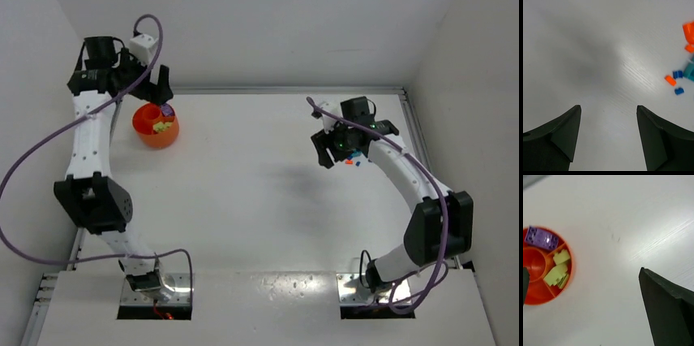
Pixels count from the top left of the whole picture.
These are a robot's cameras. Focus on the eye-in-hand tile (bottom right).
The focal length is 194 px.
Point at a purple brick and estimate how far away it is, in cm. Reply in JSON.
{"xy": [542, 237], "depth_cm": 36.7}
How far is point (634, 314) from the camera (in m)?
0.435
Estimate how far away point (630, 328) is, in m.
0.431
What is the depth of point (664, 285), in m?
0.105
